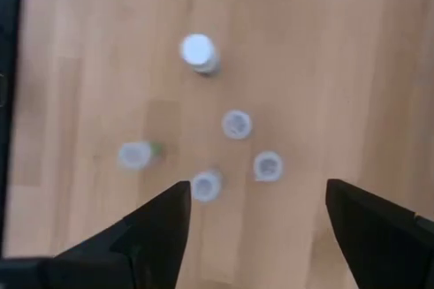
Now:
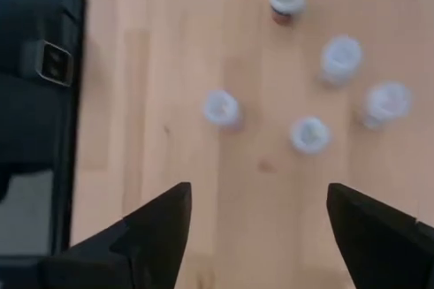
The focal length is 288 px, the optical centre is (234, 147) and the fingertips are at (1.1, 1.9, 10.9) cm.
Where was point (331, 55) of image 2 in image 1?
[228, 123]
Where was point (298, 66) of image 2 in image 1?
[212, 115]
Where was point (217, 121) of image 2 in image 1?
[130, 165]
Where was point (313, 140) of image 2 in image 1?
[207, 191]
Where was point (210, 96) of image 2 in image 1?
[126, 144]
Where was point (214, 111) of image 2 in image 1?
[128, 158]
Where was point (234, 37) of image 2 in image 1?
[160, 80]
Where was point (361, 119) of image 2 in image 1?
[253, 175]
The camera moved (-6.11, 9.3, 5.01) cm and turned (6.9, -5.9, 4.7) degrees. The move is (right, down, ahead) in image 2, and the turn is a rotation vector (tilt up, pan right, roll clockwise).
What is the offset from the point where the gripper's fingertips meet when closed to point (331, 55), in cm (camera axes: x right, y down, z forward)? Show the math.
Same point in image 1: (228, 123)
Lens distortion: small
Without the rotation = (228, 123) rotated by (-6.9, 5.9, -4.7) degrees = (257, 157)
Parallax in y = 157 - 55 = 102 px
Pixels from centre = 157 - 147 = 10 px
Depth = (focal length · move down - pixels from centre · move ahead) / parallax = (288 · 9.3 - 10 · 5.01) / 102 = (2678.4 - 50.1) / 102 = 2628.3 / 102 = 25.8 cm
Right of the camera = (x - centre x) · depth / focal length = (331 - 234) · 25.8 / 288 = 8.7 cm
Down from the camera = (y - centre y) · depth / focal length = (55 - 147) · 25.8 / 288 = -8.2 cm
Offset = (right, down, depth) - fingertips = (8.7, -8.2, 25.8) - (1.1, 1.9, 10.9) = (7.6, -10.1, 14.9) cm
If I closed now, would that point be between the fingertips? no
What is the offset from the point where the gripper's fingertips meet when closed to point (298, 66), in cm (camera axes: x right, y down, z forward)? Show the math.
Same point in image 1: (212, 115)
Lens distortion: small
Without the rotation = (212, 115) rotated by (-6.9, 5.9, -4.7) degrees = (241, 151)
Parallax in y = 151 - 66 = 85 px
Pixels from centre = 151 - 147 = 4 px
Depth = (focal length · move down - pixels from centre · move ahead) / parallax = (288 · 9.3 - 4 · 5.01) / 85 = (2678.4 - 20.04) / 85 = 2658.36 / 85 = 31.3 cm
Right of the camera = (x - centre x) · depth / focal length = (298 - 234) · 31.3 / 288 = 7.0 cm
Down from the camera = (y - centre y) · depth / focal length = (66 - 147) · 31.3 / 288 = -8.8 cm
Offset = (right, down, depth) - fingertips = (7.0, -8.8, 31.3) - (1.1, 1.9, 10.9) = (5.9, -10.7, 20.4) cm
If I closed now, would that point be between the fingertips? no
